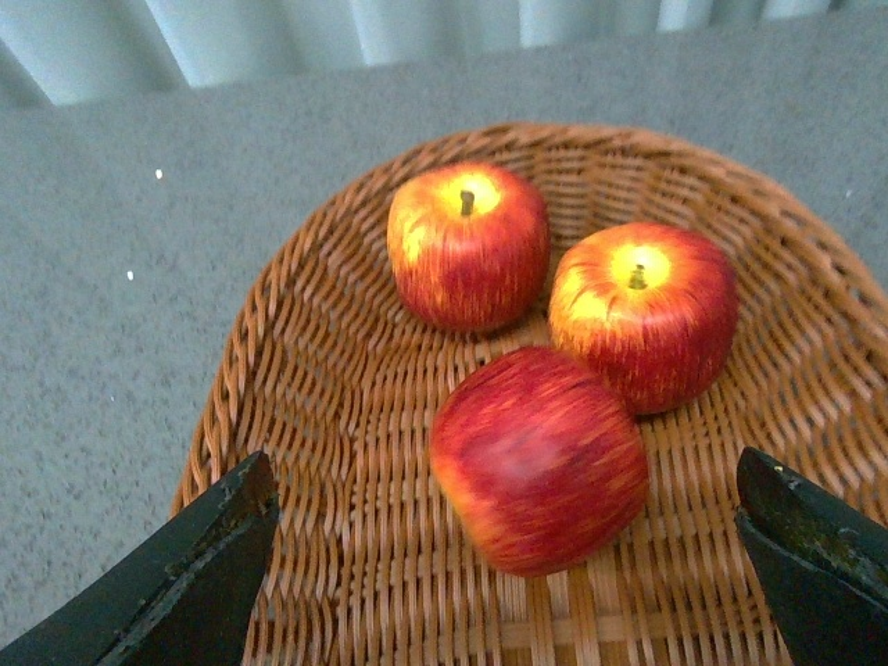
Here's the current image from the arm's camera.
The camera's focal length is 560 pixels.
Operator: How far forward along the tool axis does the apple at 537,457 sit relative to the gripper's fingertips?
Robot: The apple at 537,457: 0.041 m.
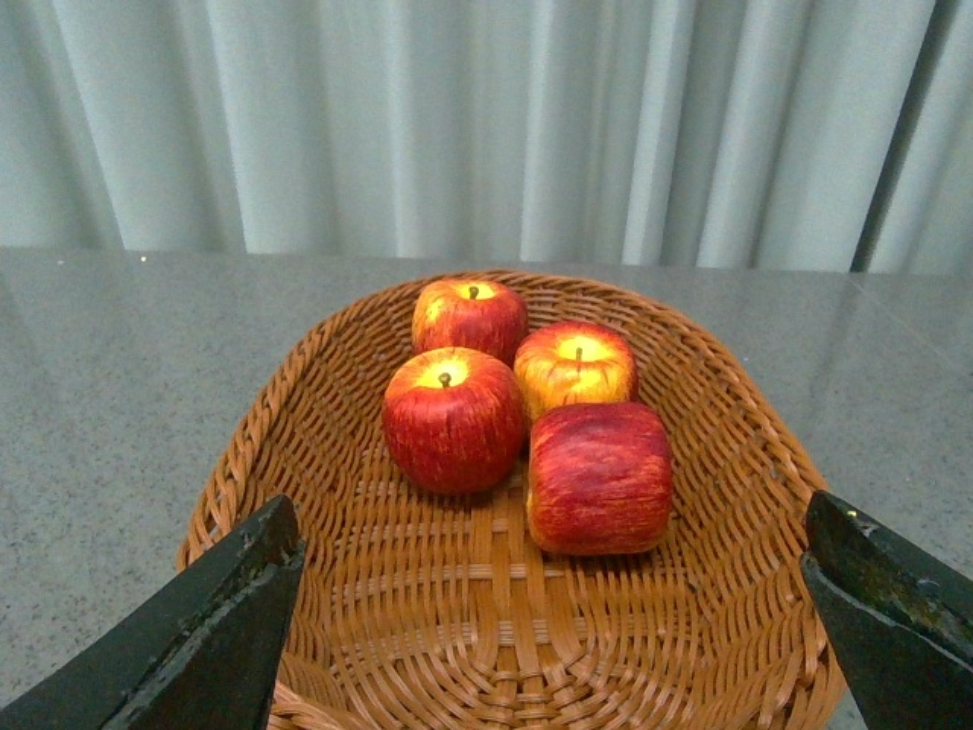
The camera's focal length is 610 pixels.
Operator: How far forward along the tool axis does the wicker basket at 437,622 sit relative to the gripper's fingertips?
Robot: The wicker basket at 437,622: 0.086 m.
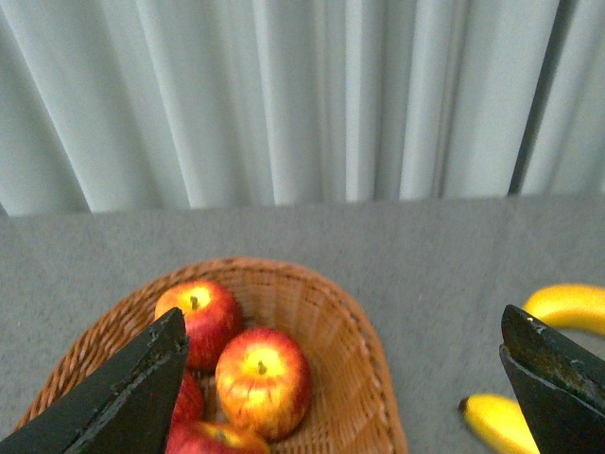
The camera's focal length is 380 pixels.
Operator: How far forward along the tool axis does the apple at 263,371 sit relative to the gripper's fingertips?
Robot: The apple at 263,371: 0.095 m.
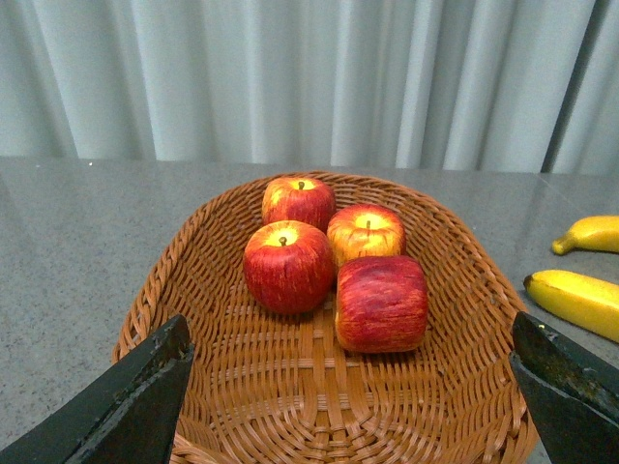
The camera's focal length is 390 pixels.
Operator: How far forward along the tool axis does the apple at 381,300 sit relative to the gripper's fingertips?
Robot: The apple at 381,300: 0.115 m.
